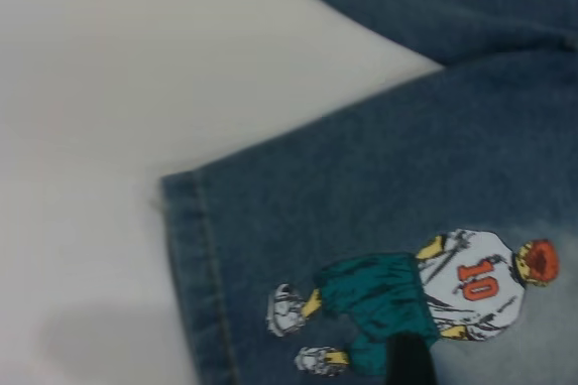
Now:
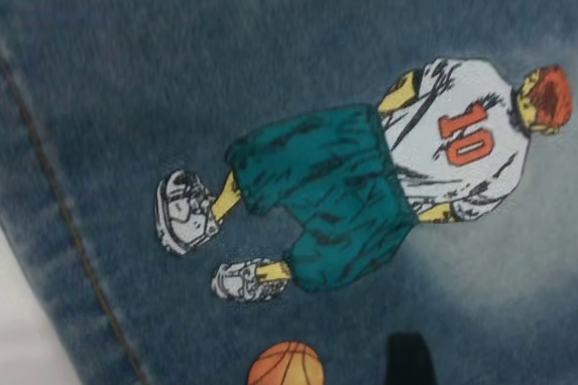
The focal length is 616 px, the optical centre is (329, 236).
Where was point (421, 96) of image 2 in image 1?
[446, 251]
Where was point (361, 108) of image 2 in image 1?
[405, 255]
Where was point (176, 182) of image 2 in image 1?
[282, 290]
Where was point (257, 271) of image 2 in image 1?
[326, 355]
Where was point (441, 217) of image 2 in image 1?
[458, 335]
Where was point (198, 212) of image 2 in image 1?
[293, 310]
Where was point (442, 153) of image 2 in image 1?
[459, 291]
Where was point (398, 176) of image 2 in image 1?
[428, 303]
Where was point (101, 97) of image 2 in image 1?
[248, 236]
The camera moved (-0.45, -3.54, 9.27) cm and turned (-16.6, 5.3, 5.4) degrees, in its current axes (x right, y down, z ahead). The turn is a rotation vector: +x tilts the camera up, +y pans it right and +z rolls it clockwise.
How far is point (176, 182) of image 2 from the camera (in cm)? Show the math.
Match in image 1: (282, 290)
Lens distortion: small
Corrected for the turn = (282, 290) rotated by (16.6, -5.3, -5.4) degrees = (219, 117)
Parallax in y = 117 - 182 = -65 px
Pixels from centre = 117 - 236 = -119 px
Depth = (focal length * move down - pixels from centre * move ahead) / parallax = (616 * (-3.54) - (-119) * 9.27) / (-65) = (-2180.64 - (-1103.13)) / (-65) = -1077.51 / (-65) = 16.6 cm
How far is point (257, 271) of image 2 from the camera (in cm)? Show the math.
Match in image 1: (326, 355)
Lens distortion: small
Corrected for the turn = (326, 355) rotated by (16.6, -5.3, -5.4) degrees = (272, 178)
Parallax in y = 178 - 271 = -93 px
Pixels from centre = 178 - 236 = -58 px
Depth = (focal length * move down - pixels from centre * move ahead) / parallax = (616 * (-3.54) - (-58) * 9.27) / (-93) = (-2180.64 - (-537.66)) / (-93) = -1642.98 / (-93) = 17.7 cm
